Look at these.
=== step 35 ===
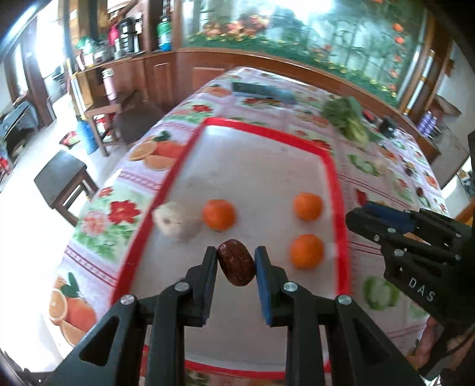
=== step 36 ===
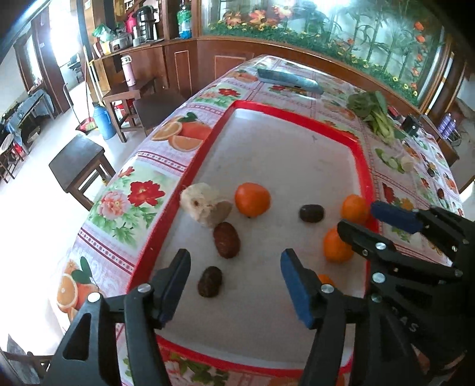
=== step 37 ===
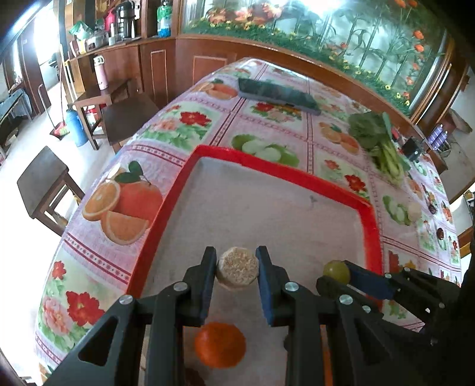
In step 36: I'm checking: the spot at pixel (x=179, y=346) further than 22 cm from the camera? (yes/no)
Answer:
No.
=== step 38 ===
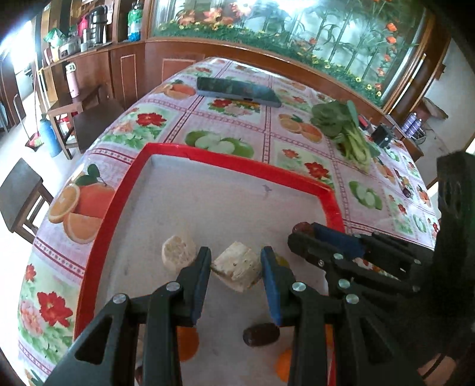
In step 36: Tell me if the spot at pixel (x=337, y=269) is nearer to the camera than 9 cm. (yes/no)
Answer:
No.
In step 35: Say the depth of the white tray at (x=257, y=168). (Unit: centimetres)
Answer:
24.7
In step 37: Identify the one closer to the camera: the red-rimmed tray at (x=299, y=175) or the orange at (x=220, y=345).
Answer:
orange
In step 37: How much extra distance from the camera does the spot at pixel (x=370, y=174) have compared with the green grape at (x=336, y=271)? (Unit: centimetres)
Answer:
12.0
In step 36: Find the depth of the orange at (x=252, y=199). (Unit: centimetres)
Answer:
15.8
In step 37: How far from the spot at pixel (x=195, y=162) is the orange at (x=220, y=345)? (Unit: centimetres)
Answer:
14.9
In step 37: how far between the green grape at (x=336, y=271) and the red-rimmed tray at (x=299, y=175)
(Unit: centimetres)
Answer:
9.4
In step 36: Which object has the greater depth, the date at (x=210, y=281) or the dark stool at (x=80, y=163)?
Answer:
dark stool
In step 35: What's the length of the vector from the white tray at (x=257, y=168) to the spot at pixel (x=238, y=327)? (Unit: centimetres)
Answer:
19.6
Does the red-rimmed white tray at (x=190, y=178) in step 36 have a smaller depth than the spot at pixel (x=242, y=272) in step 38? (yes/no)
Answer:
No.
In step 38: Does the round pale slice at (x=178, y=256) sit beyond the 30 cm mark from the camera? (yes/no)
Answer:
No.
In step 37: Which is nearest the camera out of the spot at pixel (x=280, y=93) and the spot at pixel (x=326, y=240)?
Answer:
spot at pixel (x=326, y=240)
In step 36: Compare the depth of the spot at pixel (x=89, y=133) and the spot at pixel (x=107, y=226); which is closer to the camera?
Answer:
spot at pixel (x=107, y=226)
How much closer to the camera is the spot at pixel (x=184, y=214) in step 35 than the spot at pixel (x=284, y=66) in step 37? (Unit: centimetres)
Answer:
68.1
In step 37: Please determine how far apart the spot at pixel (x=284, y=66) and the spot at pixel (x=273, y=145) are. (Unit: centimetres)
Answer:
100.7
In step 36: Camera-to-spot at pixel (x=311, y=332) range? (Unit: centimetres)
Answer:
12.4
